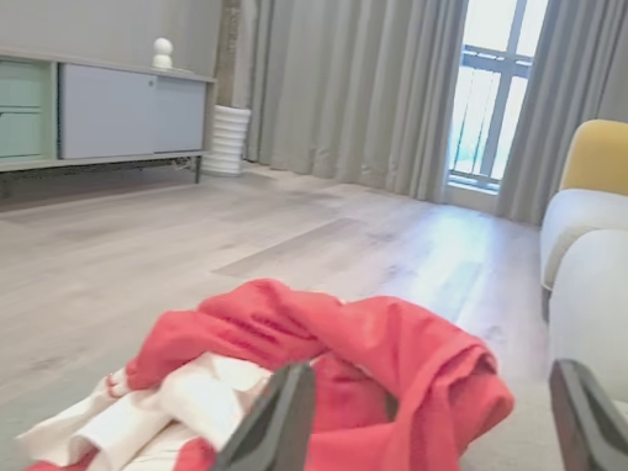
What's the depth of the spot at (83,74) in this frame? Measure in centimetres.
230.9cm
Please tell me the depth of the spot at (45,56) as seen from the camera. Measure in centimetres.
214.5cm
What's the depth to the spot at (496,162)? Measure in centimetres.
382.9cm
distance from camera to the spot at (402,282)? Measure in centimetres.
200.5cm
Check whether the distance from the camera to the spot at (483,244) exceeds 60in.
Yes
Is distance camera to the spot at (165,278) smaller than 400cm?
Yes
